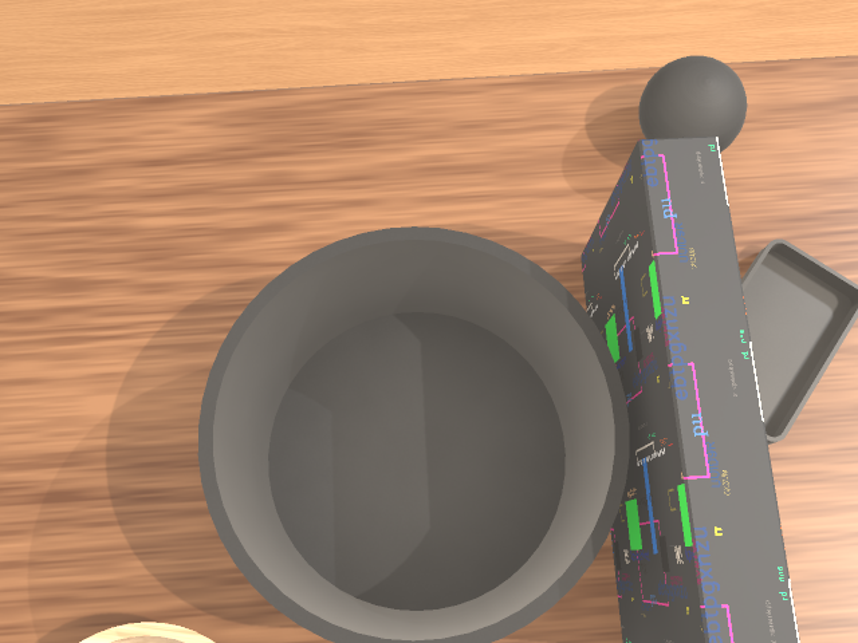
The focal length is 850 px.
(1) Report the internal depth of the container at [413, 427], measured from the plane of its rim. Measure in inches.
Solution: 2.7
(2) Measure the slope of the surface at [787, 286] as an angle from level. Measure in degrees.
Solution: 0
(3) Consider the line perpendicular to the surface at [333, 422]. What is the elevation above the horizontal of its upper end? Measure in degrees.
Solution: 90
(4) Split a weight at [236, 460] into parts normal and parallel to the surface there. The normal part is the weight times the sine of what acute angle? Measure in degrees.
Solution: 3
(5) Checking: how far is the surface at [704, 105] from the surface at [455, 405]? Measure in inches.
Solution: 6.0
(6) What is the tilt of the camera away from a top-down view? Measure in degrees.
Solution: 16
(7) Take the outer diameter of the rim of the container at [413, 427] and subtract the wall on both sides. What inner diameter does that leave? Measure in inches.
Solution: 4.9
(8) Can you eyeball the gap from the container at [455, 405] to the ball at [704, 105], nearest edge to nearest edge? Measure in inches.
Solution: 3.7
